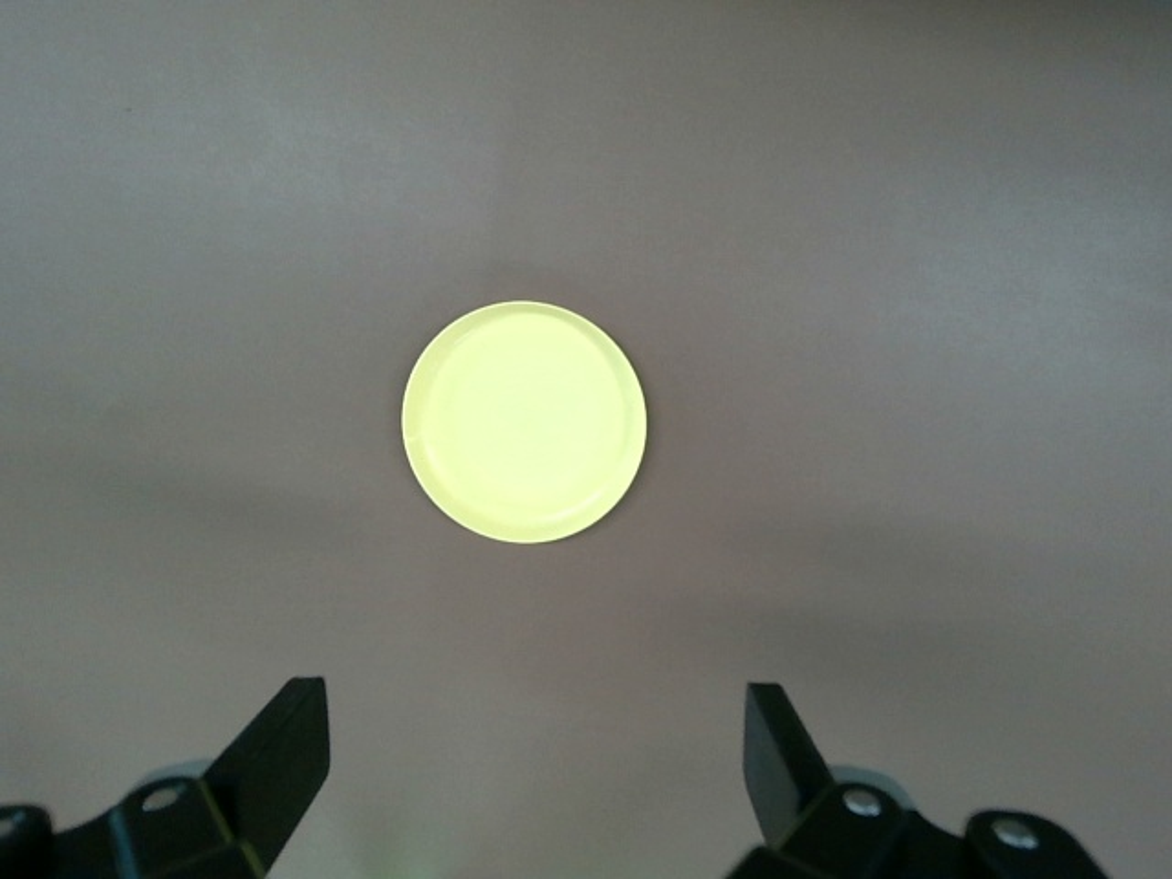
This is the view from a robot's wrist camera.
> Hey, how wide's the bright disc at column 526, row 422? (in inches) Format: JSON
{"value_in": 7.4}
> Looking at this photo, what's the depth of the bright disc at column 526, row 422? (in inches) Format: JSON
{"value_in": 21.6}
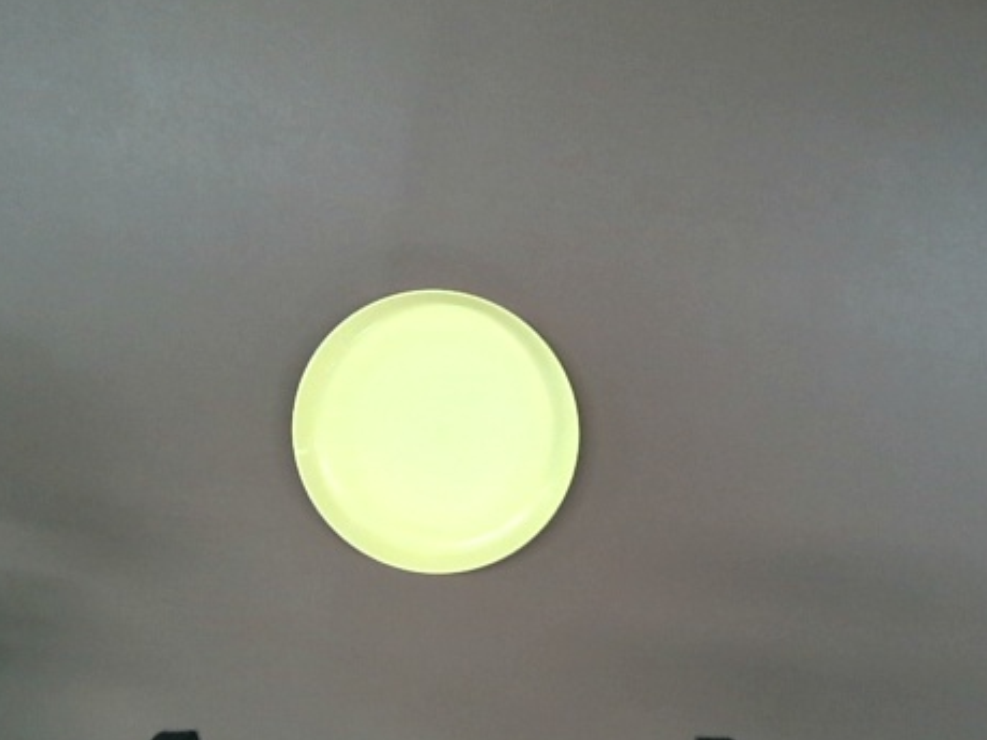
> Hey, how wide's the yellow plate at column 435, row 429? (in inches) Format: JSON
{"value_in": 7.4}
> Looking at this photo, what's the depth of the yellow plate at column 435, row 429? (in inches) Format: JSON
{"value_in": 21.6}
